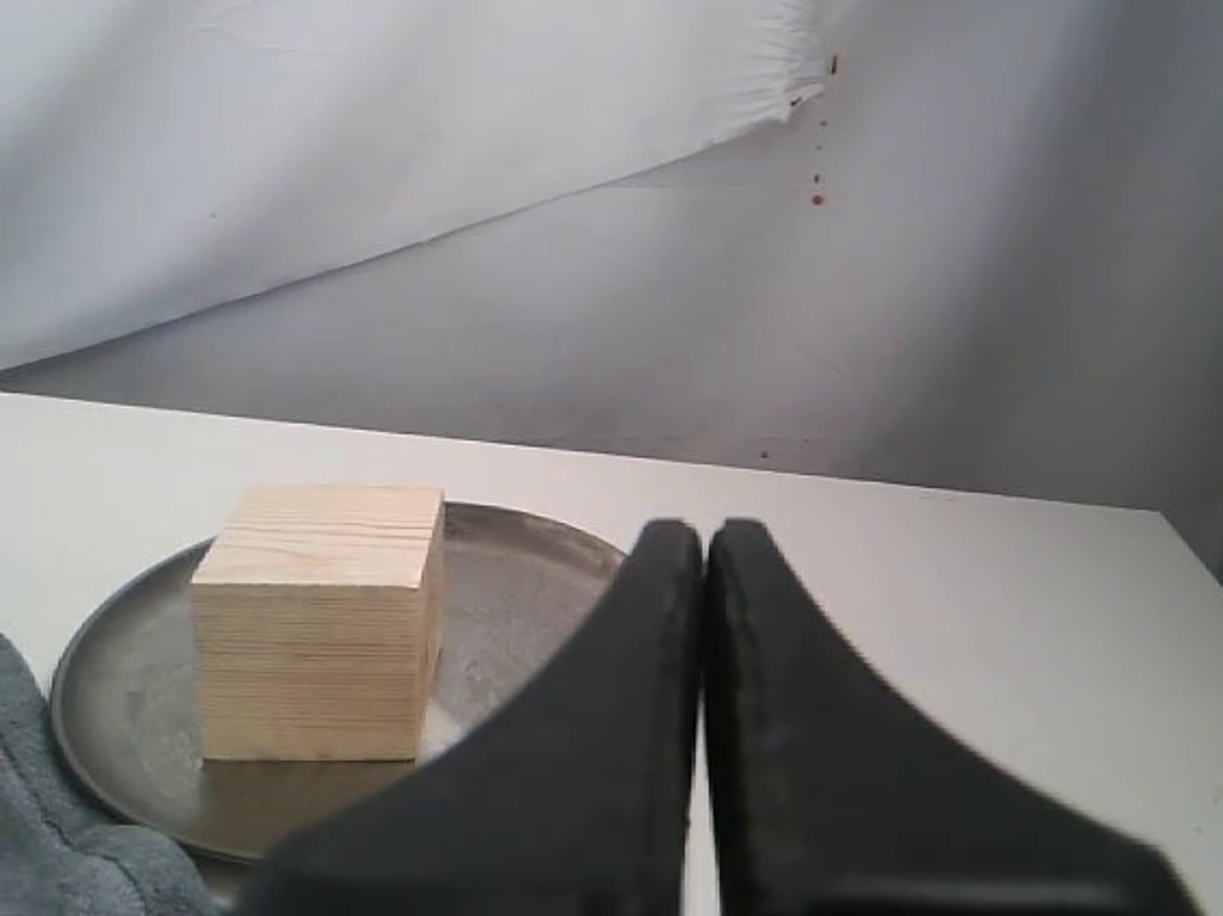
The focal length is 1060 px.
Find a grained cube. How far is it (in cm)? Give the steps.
Location: (318, 582)
Edge pixels: (316, 487), (316, 759)
Span in pixels = 759 - 487 = 272 px
True span ≈ 11.1 cm
Depth = focal length × true span / span in pixels = 1060 × 11.1 / 272 = 43.3 cm
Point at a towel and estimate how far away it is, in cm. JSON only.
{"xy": [70, 860], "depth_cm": 35.4}
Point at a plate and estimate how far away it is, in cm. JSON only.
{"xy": [526, 575], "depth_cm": 56.3}
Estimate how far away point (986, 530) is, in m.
0.672
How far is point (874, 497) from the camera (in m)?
0.701
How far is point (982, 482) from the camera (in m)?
1.048
